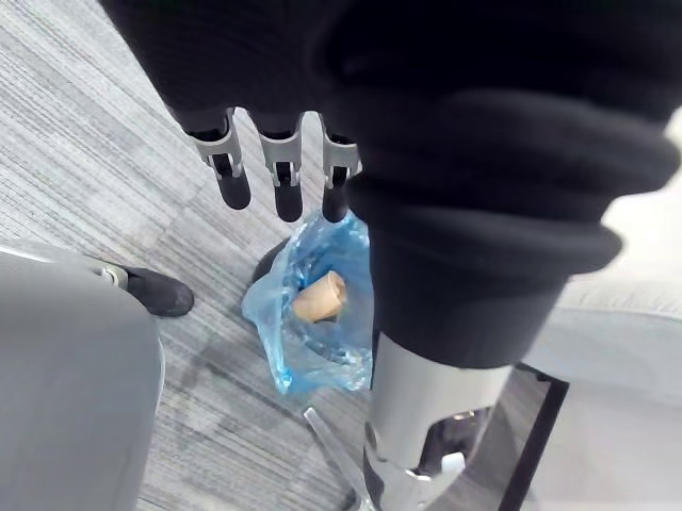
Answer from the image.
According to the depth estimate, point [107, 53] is 20.1 inches from the camera.
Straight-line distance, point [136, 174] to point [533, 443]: 46.1 inches.
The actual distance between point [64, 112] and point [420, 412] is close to 26.0 inches.
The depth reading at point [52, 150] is 18.9 inches.
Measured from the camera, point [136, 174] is 20.7 inches away.
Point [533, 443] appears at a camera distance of 36.6 inches.
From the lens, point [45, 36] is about 18.7 inches away.
